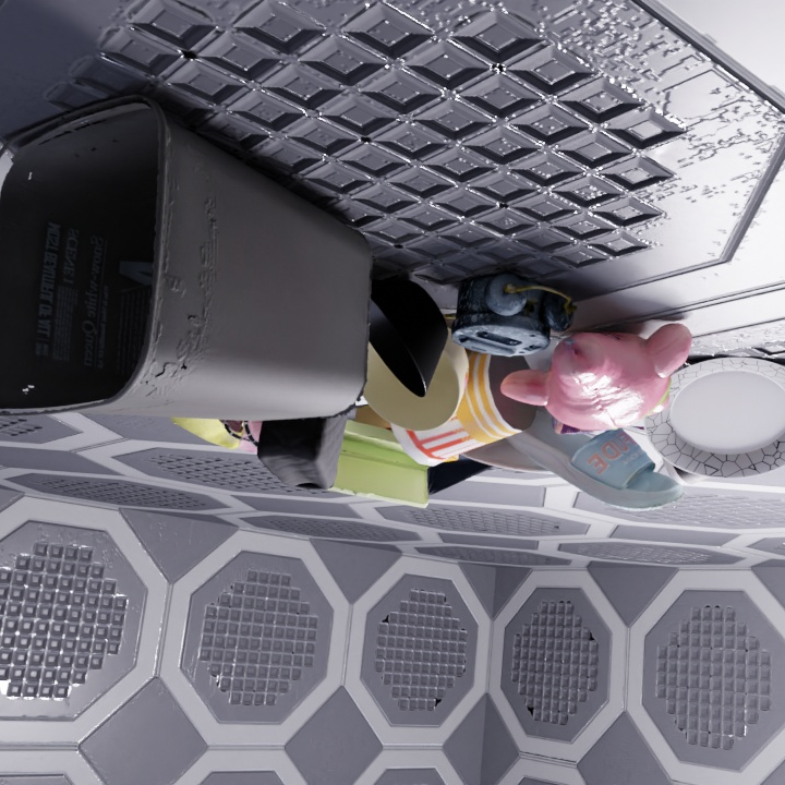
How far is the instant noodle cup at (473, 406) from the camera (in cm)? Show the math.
Edge pixels: (409, 456), (531, 406)
Actual size ≈ 14.2 cm
Size in the image = √((531 - 409)² + (456 - 406)²) = 132 px
Focal length ≈ 1000 px
Depth = focal length × actual size / size in the image = 1000 × 14.2 / 132 = 107.6 cm
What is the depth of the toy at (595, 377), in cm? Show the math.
Edge pixels: (501, 381), (683, 363)
Actual size ≈ 17.5 cm
Size in the image = √((683 - 501)² + (381 - 363)²) = 183 px
Depth = focal length × actual size / size in the image = 1000 × 17.5 / 183 = 95.6 cm
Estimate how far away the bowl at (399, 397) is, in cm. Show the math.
Edge pixels: (364, 386), (466, 386)
Actual size ≈ 10.1 cm
Size in the image = 466 - 364 = 102 px
Depth = focal length × actual size / size in the image = 1000 × 10.1 / 102 = 99.0 cm
